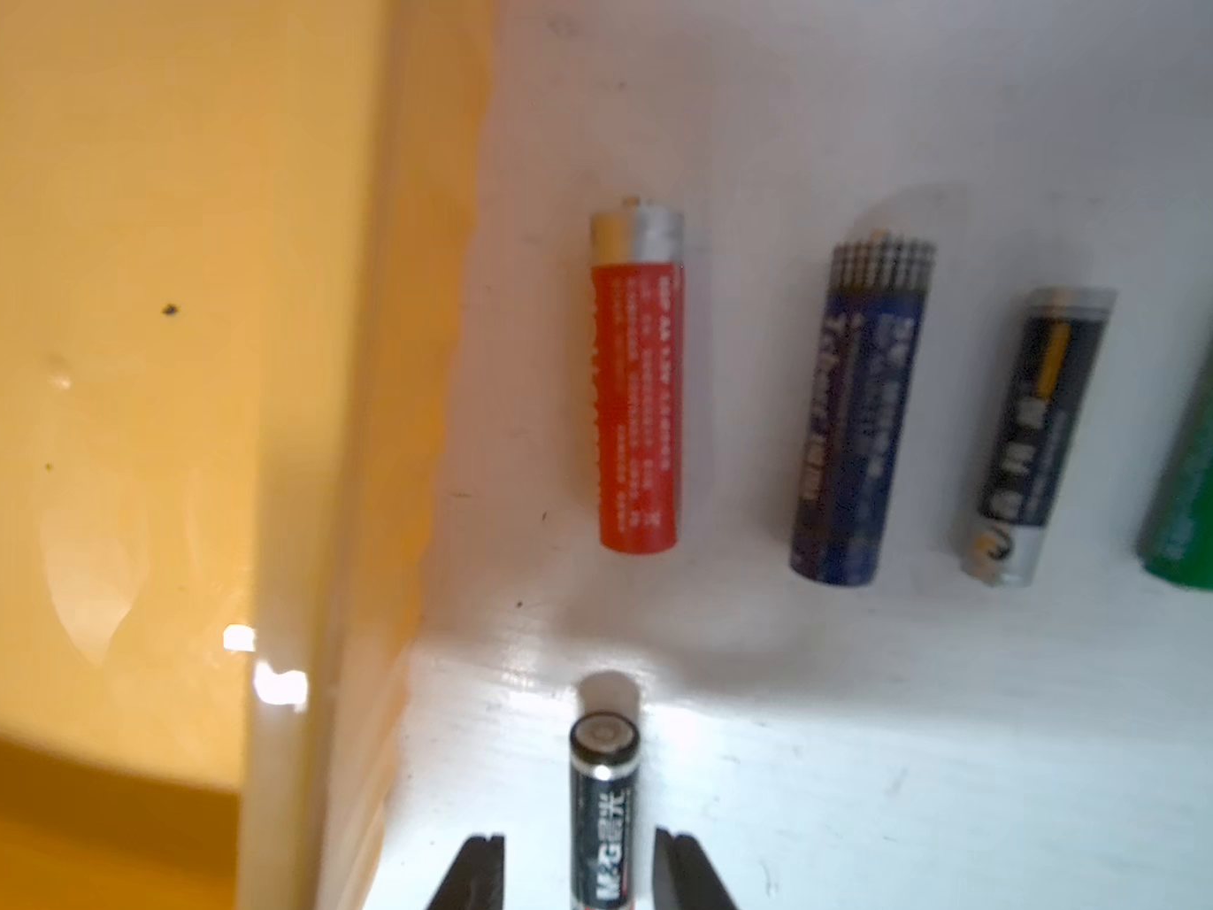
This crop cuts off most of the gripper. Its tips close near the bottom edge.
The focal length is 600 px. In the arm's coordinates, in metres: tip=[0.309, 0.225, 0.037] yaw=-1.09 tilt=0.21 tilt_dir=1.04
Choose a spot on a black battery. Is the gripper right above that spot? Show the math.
Black battery: pixel (602, 846)
Where the gripper would land: (580, 803)
Offset right in the image ≈ 0.003 m
Offset up in the image ≈ -0.009 m
Image right, in the arm's axes = (cos(yaw), sin(yaw)) = (cos(-1.09), sin(-1.09)) = (0.462, -0.887)
Image up, in the arm's axes = (-sin(yaw), cos(yaw)) = (0.887, 0.462)
Move = offset right · image right + offset up · image up = 0.003 · (0.462, -0.887) + (-0.009) · (0.887, 0.462) = (-0.007, -0.007) m
Target = tip + move = (0.309, 0.225) + (-0.007, -0.007) = (0.302, 0.218) m
Distance to move = √((-0.007)² + (-0.007)²) = 0.010 m
Lined up (within 0.02 m)? 0.010 < 0.02, so yes
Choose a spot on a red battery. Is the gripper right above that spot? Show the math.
Red battery: pixel (635, 405)
Where the gripper would land: (580, 803)
Offset right in the image ≈ 0.008 m
Offset up in the image ≈ 0.067 m
Image right, in the arm's axes = (cos(yaw), sin(yaw)) = (cos(-1.09), sin(-1.09)) = (0.462, -0.887)
Image up, in the arm's axes = (-sin(yaw), cos(yaw)) = (0.887, 0.462)
Move = offset right · image right + offset up · image up = 0.008 · (0.462, -0.887) + 0.067 · (0.887, 0.462) = (0.063, 0.024) m
Target = tip + move = (0.309, 0.225) + (0.063, 0.024) = (0.372, 0.249) m
Distance to move = √(0.063² + 0.024²) = 0.067 m
Lined up (within 0.02 m)? 0.067 ≥ 0.02, so no
